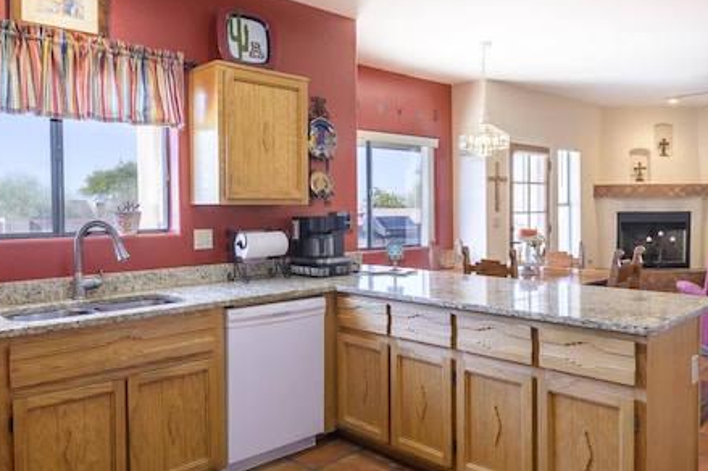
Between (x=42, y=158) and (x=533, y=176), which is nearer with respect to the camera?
(x=42, y=158)

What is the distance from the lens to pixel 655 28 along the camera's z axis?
4358 mm

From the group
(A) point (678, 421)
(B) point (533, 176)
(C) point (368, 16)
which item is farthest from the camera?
(B) point (533, 176)

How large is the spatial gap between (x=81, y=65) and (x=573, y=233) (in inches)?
261

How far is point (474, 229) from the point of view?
249 inches

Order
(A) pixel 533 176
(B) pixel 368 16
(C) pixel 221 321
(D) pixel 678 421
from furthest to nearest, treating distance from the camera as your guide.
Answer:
1. (A) pixel 533 176
2. (B) pixel 368 16
3. (C) pixel 221 321
4. (D) pixel 678 421

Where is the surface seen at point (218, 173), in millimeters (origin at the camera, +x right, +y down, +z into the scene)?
(-705, -325, 3070)

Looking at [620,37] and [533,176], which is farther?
[533,176]

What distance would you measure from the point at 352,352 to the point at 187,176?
1313 millimetres

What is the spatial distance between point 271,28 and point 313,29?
382 mm

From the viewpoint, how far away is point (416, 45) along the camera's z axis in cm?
485

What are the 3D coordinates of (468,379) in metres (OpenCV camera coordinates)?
(0.50, 0.63, 2.59)

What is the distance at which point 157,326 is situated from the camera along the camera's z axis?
2.55m

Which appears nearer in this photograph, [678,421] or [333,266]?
[678,421]

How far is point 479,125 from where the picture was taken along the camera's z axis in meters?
5.71

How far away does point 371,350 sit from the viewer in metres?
3.04

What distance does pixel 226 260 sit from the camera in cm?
342

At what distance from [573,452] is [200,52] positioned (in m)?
2.71

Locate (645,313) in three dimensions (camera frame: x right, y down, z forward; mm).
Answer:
(1110, 296, 2230)

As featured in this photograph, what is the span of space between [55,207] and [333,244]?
58.6 inches

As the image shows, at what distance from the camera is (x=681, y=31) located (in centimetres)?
445

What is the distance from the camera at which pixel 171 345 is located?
2.60 m

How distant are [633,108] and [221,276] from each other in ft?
22.6
